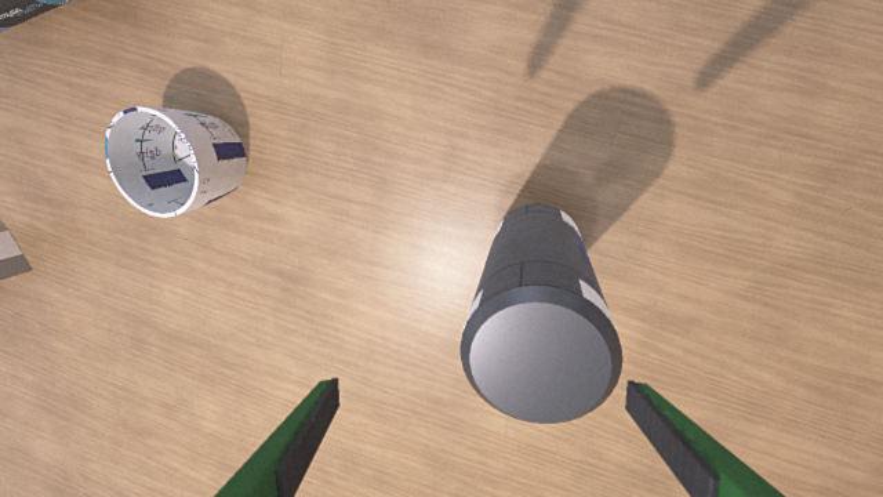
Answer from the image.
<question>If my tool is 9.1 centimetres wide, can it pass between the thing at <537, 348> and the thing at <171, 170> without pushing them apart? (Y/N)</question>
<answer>Y</answer>
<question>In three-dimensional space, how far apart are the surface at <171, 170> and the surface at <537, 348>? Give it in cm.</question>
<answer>28.2 centimetres</answer>
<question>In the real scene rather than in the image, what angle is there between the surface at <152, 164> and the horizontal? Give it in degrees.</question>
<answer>84 deg</answer>
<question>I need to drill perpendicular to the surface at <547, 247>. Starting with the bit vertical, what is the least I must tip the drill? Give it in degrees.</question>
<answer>90 deg</answer>
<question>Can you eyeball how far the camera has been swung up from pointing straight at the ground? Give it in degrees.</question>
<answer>22 deg</answer>
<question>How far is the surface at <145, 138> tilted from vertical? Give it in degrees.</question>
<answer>5 deg</answer>
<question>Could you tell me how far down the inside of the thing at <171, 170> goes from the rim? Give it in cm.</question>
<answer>4.5 centimetres</answer>
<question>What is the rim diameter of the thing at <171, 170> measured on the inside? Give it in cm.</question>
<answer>6.0 centimetres</answer>
